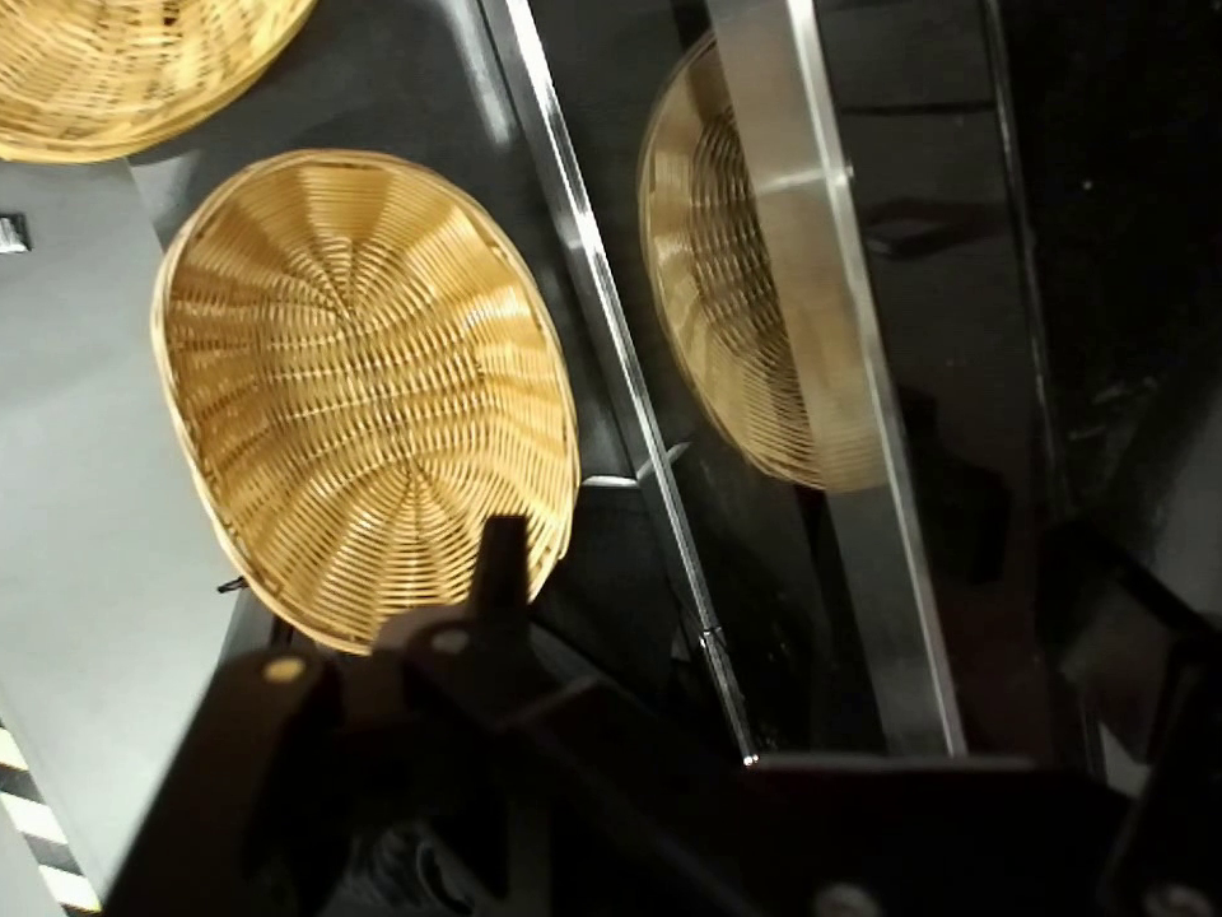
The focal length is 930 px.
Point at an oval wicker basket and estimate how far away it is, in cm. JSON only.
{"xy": [376, 383], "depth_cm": 44.7}
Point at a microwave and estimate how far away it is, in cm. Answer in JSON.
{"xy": [871, 610], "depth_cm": 18.6}
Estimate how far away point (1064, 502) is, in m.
0.167
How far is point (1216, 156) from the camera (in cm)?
15.3
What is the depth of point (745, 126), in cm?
15.4
